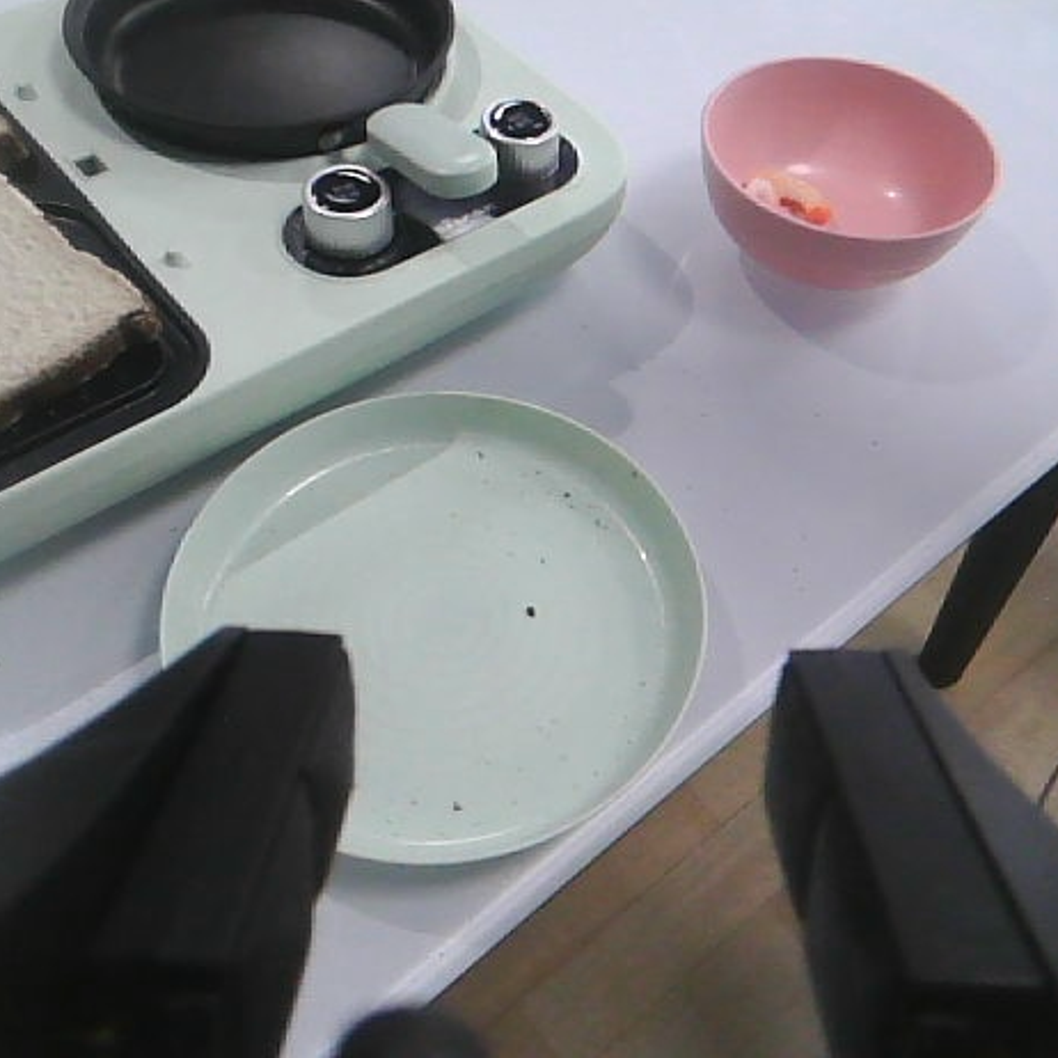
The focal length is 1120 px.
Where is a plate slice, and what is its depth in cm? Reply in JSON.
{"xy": [504, 575], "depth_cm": 41.4}
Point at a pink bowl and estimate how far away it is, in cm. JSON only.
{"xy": [905, 166], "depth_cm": 54.7}
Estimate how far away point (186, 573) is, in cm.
38.9
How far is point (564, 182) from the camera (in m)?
0.470
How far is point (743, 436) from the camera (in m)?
0.471
